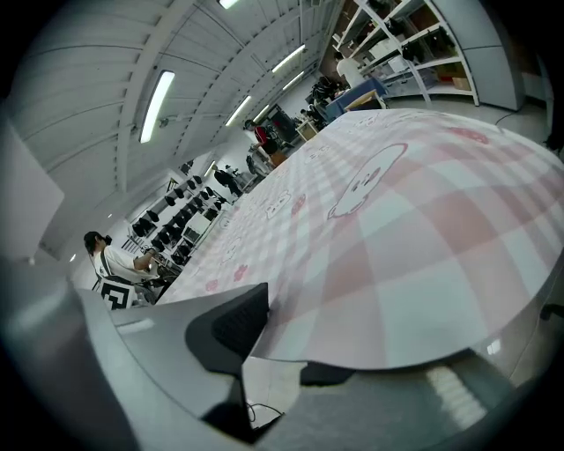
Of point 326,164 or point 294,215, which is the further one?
point 326,164

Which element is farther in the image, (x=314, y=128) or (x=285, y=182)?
(x=314, y=128)

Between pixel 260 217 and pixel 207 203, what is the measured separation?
10.316 feet

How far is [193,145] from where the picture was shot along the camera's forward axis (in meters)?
3.54

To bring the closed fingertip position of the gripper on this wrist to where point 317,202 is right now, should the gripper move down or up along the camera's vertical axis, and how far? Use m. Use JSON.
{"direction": "up", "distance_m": 0.082}

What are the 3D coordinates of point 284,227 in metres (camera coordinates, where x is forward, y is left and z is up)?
(0.218, -0.003, -0.010)

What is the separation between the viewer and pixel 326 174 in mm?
231

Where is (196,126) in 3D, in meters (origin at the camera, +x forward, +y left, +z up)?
(2.839, 2.344, 2.614)

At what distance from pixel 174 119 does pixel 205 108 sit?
1315 mm

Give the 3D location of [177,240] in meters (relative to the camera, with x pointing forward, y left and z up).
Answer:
(2.094, 1.941, -0.346)

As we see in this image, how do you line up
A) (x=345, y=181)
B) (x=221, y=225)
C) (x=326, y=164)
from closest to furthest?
1. (x=345, y=181)
2. (x=326, y=164)
3. (x=221, y=225)

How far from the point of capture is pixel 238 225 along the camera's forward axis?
1.448ft

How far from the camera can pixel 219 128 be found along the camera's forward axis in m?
4.05

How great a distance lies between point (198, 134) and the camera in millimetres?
3279

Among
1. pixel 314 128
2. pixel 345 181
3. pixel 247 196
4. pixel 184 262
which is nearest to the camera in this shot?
pixel 345 181

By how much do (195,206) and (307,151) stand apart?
116.75 inches

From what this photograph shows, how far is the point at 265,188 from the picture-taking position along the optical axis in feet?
1.70

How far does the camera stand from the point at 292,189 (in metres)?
0.31

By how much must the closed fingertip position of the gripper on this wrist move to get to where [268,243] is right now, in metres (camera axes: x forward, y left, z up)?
(0.115, 0.016, 0.016)

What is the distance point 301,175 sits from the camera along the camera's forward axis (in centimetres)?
32.5

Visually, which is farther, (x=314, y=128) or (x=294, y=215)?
(x=314, y=128)

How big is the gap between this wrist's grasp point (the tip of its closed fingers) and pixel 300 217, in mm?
119

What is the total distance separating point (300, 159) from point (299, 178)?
0.520ft

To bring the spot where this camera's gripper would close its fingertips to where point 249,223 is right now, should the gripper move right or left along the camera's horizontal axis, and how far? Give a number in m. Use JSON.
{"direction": "left", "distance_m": 0.086}

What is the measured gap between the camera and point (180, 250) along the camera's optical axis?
209.6 centimetres

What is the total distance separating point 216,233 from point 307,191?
1.431 ft

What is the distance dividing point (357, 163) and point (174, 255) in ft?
9.30
